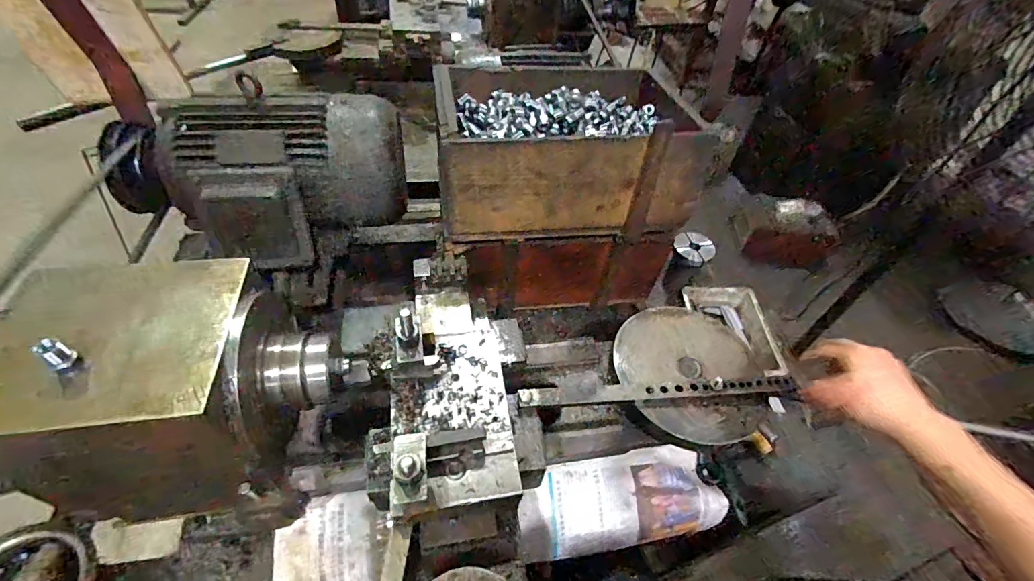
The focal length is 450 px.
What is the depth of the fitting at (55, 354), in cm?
31.0
